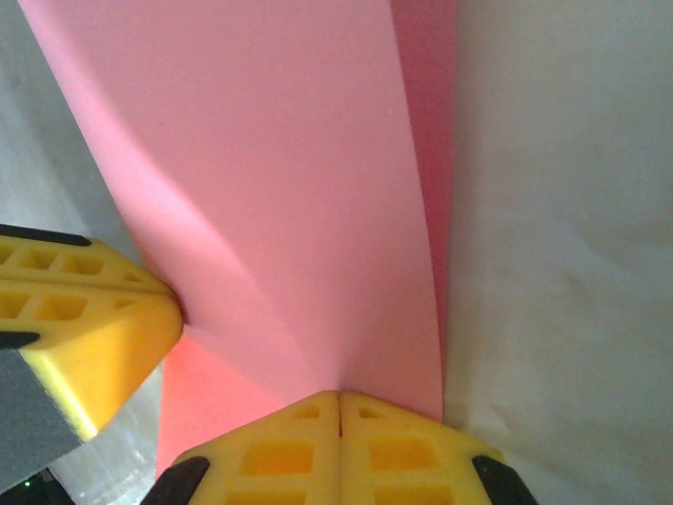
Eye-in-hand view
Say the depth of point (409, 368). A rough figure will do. 3 in.
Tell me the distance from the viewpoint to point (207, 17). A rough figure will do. 3 in.
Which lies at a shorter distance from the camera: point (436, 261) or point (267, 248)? Point (436, 261).
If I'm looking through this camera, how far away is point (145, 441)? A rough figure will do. 8 in.
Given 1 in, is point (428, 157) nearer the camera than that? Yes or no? No.
